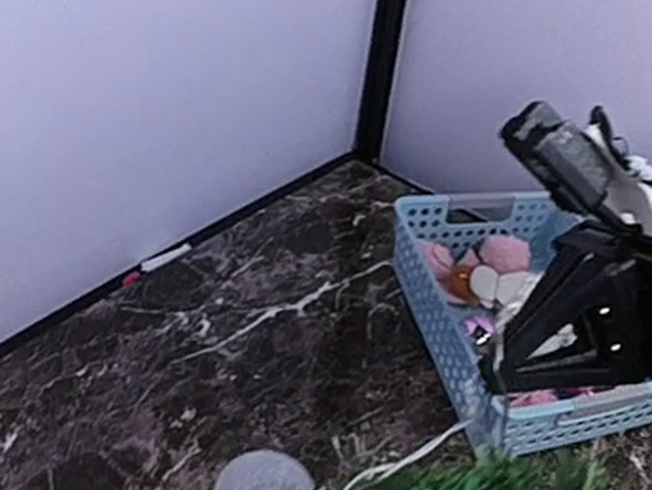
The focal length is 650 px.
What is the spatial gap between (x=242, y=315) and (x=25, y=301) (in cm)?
22.2

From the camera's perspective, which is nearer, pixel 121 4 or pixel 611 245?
pixel 611 245

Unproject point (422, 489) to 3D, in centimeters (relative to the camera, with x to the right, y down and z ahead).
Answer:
(2.9, 7.7, 19.5)

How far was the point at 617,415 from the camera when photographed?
1.684ft

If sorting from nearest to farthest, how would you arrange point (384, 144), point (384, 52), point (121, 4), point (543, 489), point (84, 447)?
point (543, 489)
point (84, 447)
point (121, 4)
point (384, 52)
point (384, 144)

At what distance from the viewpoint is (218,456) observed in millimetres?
507

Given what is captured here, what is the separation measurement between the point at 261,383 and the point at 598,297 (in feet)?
1.18

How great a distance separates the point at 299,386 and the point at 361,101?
485 millimetres

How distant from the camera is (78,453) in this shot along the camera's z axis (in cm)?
49.1

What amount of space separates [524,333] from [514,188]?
0.59 meters

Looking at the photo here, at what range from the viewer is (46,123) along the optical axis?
1.761 ft

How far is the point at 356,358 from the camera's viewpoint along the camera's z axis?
0.61 metres

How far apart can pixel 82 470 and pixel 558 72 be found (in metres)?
0.67

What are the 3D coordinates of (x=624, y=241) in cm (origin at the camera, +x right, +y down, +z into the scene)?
(14.5, -0.1, 29.3)

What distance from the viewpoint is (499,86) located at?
79.4 centimetres

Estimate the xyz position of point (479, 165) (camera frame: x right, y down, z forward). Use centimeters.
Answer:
(20.9, -10.9, 86.7)

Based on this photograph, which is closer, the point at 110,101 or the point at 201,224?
the point at 110,101

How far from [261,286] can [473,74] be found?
1.298ft

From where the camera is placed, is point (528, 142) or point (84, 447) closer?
point (528, 142)

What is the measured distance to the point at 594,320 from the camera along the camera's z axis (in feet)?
0.96

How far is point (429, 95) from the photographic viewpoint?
873 mm

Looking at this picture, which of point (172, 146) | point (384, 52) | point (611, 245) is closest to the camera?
point (611, 245)

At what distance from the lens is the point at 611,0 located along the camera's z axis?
64.8cm
